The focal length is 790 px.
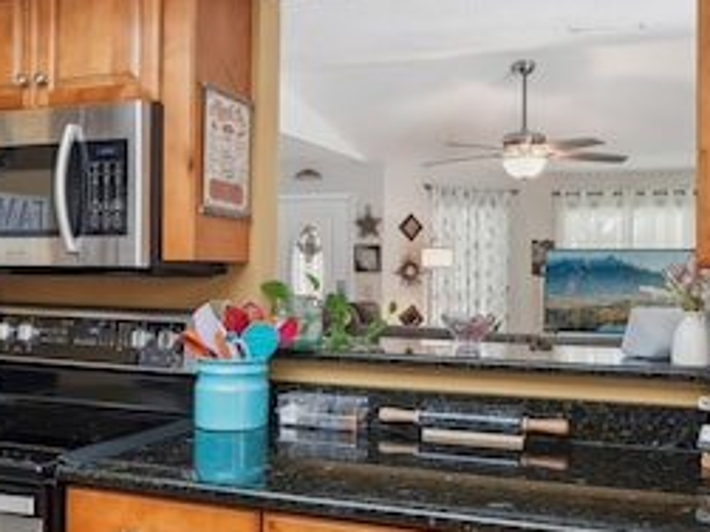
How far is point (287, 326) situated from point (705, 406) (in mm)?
1057

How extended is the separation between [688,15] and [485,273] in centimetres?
423

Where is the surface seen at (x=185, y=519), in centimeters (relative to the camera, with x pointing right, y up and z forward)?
(-32, -49, 155)

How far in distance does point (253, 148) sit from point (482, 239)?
18.9ft

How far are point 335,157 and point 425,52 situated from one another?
2348 millimetres

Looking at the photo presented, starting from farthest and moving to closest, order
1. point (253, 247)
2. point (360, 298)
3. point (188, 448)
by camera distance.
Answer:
point (360, 298), point (253, 247), point (188, 448)

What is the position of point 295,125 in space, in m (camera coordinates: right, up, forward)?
(-0.43, 1.07, 6.13)

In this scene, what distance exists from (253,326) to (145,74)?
2.26ft

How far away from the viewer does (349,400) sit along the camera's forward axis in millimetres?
2035

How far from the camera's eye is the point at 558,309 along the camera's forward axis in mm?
7717

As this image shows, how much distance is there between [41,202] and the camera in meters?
2.11

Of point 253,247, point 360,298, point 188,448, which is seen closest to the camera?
point 188,448

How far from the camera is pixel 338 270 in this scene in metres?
7.89

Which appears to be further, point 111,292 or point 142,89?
point 111,292

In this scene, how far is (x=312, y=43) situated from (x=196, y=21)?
8.33ft

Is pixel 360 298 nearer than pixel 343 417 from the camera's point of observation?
No

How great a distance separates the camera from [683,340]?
73.0 inches

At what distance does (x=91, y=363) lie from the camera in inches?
94.7

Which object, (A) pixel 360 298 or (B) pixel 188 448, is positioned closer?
(B) pixel 188 448

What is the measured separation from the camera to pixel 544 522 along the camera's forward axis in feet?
4.25

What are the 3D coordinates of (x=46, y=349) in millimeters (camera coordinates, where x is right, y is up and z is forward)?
(-922, -254, 2476)

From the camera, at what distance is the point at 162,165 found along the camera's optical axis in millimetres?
2034

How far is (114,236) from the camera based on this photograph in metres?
2.02
